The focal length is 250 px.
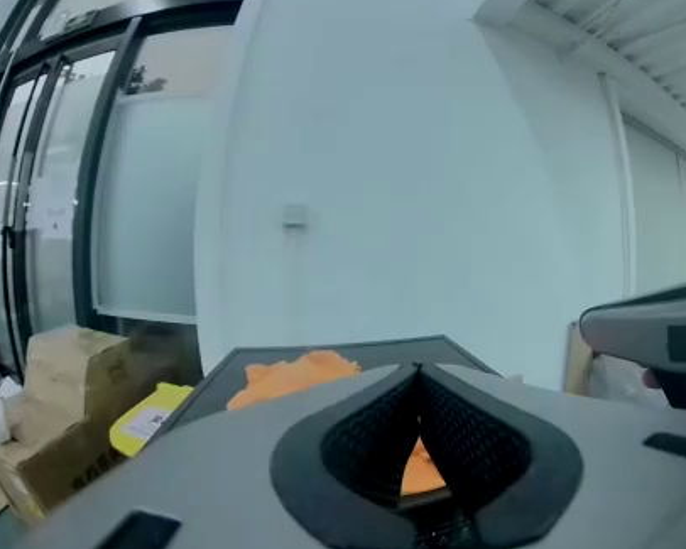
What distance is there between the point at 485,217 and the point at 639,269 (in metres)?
1.583

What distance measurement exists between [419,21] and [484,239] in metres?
1.131

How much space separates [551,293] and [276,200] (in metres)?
1.321

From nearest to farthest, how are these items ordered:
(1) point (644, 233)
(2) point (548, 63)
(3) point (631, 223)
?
(2) point (548, 63), (3) point (631, 223), (1) point (644, 233)

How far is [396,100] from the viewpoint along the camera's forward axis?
0.899 meters

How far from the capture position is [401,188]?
3.085 ft

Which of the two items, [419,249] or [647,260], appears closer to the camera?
[419,249]

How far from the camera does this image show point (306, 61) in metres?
0.883

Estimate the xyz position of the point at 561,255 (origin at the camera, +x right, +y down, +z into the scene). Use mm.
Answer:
(1075, -63, 968)

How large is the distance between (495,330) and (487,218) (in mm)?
510

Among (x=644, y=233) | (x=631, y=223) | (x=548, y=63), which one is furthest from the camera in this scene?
(x=644, y=233)

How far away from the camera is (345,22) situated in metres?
0.856

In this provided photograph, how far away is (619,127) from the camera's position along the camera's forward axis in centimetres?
86.0

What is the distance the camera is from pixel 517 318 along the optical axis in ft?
3.281

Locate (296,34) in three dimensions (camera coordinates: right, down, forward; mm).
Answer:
(-276, -1026, 867)

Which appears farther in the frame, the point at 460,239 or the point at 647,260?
the point at 647,260

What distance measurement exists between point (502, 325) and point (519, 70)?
53.21 inches

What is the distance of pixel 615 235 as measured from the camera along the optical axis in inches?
37.85

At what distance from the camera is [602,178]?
36.34 inches

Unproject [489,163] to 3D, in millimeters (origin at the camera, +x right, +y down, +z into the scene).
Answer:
(626, -490, 923)

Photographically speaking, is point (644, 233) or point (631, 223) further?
point (644, 233)

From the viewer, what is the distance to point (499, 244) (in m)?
0.961

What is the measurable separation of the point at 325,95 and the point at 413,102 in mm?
370
